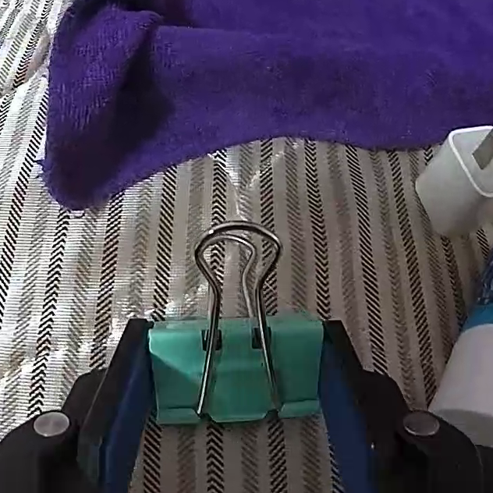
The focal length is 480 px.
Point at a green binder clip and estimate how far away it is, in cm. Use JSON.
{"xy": [260, 365], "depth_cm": 11.0}
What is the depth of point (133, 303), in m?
0.131
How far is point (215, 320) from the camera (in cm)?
11.1
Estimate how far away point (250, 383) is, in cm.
11.0
